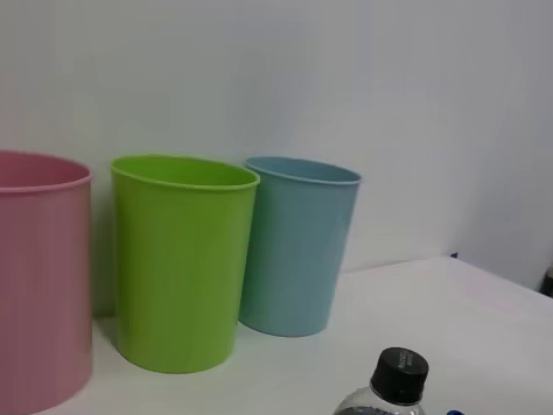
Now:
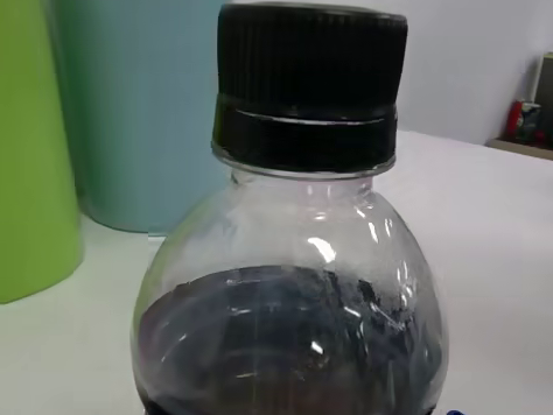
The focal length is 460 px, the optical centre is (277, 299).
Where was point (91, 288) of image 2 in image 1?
[241, 371]
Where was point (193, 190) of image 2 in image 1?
[307, 313]
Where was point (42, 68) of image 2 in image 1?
[245, 247]
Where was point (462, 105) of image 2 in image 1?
[523, 243]
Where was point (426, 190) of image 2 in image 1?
[472, 328]
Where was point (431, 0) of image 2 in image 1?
[500, 170]
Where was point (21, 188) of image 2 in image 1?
[220, 311]
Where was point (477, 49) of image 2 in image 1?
[540, 201]
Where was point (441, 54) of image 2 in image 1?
[506, 206]
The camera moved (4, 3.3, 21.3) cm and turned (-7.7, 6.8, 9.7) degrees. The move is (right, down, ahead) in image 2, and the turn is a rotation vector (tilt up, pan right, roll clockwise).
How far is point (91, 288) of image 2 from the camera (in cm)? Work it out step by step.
Match in image 1: (241, 371)
Lens distortion: small
Corrected for the turn = (241, 371) rotated by (7.7, -6.8, -9.7) degrees = (194, 319)
Parallax in x = 194 − 91 = 103 px
Pixels from centre = 194 − 277 = -83 px
Depth = (focal length × move right − pixels from centre × move ahead) / parallax = (460 × 4 − (-83) × 21.3) / 103 = (1840 − (-1767.9)) / 103 = 3607.9 / 103 = 35.0 cm
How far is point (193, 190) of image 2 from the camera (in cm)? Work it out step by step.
Match in image 1: (307, 313)
Lens distortion: small
Corrected for the turn = (307, 313) rotated by (7.7, -6.8, -9.7) degrees = (249, 251)
Parallax in y = 251 − 190 = 61 px
Pixels from centre = 251 − 299 = -48 px
Depth = (focal length × move down − pixels from centre × move ahead) / parallax = (460 × 3.3 − (-48) × 21.3) / 61 = (1518 − (-1022.4)) / 61 = 2540.4 / 61 = 41.6 cm
